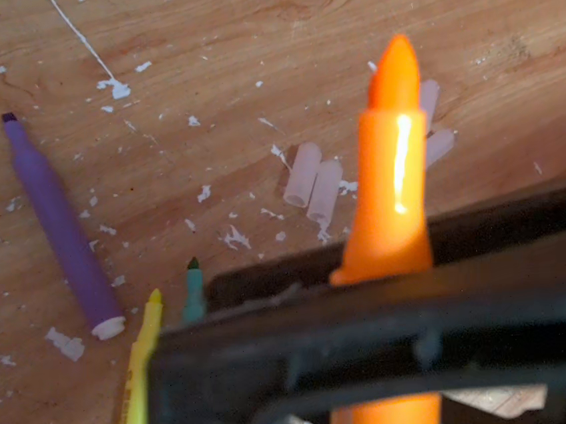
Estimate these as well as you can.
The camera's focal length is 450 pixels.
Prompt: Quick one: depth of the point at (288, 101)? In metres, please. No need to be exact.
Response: 0.32 metres

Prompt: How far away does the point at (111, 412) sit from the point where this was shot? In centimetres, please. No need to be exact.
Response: 23 centimetres

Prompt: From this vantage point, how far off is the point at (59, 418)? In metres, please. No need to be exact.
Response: 0.23 metres

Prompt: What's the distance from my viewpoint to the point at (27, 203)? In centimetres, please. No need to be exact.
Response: 27 centimetres

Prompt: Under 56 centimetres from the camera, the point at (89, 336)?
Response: yes

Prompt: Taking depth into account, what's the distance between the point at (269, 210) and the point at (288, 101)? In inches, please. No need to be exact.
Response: 3 inches

